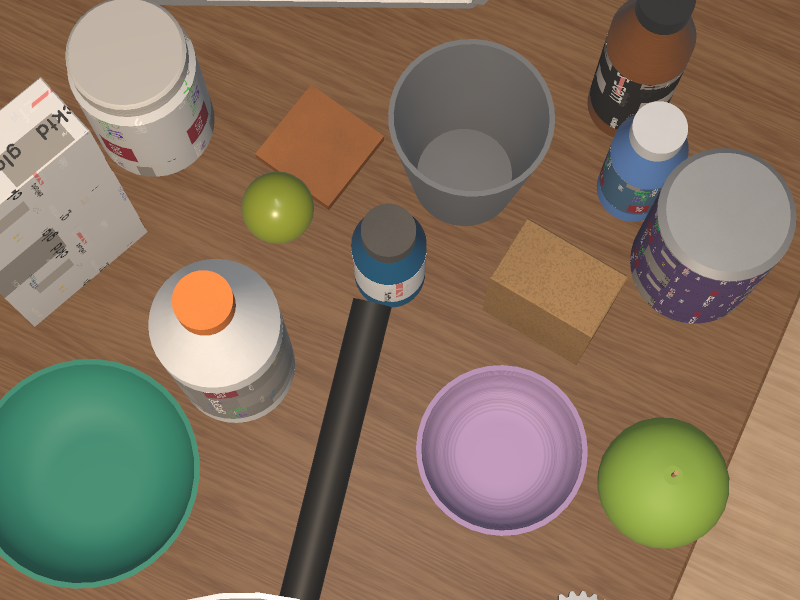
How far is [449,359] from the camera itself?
915mm

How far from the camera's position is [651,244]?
852 mm

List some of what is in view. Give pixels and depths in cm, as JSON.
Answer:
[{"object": "tile", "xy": [320, 146], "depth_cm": 93.8}, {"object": "ball", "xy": [277, 207], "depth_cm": 89.3}]

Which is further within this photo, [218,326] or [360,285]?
[360,285]

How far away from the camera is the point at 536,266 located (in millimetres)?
847

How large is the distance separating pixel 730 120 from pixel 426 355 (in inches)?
9.37

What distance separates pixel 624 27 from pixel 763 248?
0.459 ft

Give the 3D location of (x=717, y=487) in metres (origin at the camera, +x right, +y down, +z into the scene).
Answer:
(0.172, 0.102, 0.839)

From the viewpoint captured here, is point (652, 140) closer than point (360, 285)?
Yes

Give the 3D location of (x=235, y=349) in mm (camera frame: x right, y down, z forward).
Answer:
(-83, 25, 782)

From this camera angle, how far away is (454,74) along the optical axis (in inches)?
34.70

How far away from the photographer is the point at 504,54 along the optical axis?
854mm

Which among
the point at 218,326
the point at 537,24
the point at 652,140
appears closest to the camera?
the point at 218,326

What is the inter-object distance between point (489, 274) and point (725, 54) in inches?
8.05

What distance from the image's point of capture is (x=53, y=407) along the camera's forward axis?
89.6cm

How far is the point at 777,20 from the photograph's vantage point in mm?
966

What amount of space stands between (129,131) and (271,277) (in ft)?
0.421

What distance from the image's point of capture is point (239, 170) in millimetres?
943
